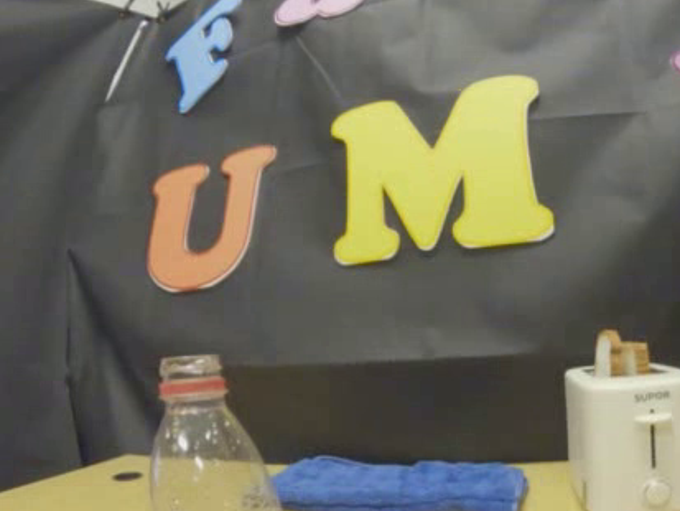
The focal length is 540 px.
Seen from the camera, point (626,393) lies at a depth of 41.4 cm.
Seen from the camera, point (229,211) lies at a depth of 105.8 cm.
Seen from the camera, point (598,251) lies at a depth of 65.5 cm.
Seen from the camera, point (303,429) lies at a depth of 85.9 cm.
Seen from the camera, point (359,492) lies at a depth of 59.4 cm.
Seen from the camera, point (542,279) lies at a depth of 69.5 cm.
